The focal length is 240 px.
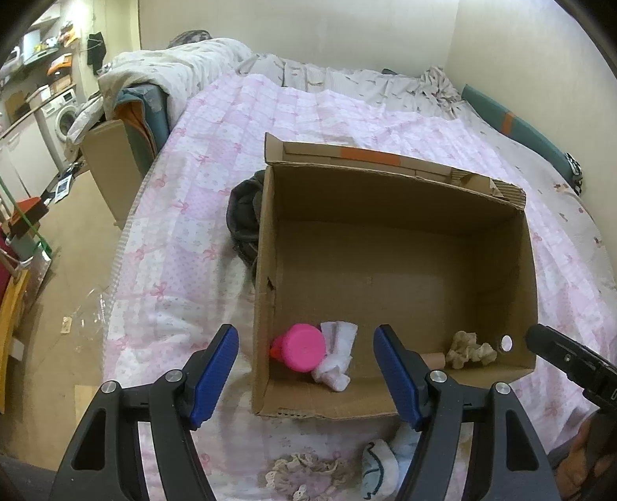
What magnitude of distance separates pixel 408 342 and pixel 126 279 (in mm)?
374

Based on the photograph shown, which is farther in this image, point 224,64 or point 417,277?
point 224,64

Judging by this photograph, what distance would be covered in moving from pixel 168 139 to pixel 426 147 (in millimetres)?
626

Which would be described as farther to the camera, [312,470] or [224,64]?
[224,64]

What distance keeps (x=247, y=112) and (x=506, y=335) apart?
665 millimetres

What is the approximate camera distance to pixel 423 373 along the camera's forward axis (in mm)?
72

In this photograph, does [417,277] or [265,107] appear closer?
[417,277]

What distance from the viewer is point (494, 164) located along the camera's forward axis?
1.920 feet

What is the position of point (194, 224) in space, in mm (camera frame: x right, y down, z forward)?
(-160, -38, 314)

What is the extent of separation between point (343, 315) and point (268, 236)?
120 millimetres

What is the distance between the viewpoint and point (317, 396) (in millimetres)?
170

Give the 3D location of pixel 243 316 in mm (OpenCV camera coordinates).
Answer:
(-71, 72, 251)

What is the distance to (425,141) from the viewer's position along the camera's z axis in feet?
1.964

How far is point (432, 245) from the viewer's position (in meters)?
0.278

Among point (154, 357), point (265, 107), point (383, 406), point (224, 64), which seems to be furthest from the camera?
point (224, 64)

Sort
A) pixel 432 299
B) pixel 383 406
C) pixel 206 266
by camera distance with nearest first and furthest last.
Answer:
pixel 383 406, pixel 432 299, pixel 206 266

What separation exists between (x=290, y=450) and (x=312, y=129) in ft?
2.088

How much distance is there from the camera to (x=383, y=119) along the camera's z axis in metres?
0.648

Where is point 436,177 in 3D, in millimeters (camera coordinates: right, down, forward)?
(213, -125, 352)

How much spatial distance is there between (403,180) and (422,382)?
162 mm

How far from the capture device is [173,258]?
26.7 centimetres

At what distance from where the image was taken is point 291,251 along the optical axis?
0.868 feet

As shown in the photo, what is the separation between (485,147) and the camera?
2.179ft
